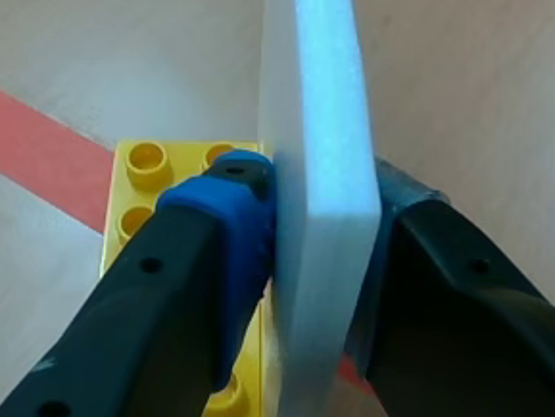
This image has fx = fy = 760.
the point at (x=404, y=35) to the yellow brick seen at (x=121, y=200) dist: 9.0 cm
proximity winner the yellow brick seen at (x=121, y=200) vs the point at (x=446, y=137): The yellow brick seen at (x=121, y=200)
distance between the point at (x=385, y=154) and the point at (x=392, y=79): 2.3 cm
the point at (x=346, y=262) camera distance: 8.2 cm
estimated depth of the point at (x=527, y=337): 7.7 cm
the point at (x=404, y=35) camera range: 20.0 cm
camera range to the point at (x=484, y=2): 20.5 cm
